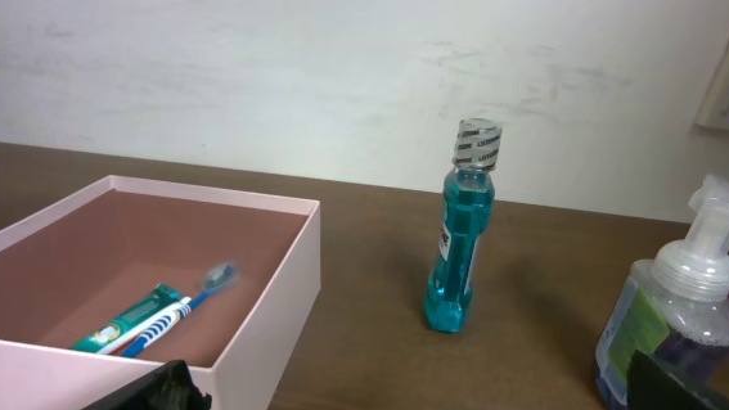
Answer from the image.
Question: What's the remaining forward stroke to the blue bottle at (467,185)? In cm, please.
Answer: 21 cm.

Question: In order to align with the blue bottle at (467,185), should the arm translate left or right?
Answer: Right.

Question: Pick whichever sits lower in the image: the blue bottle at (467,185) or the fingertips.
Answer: The fingertips.

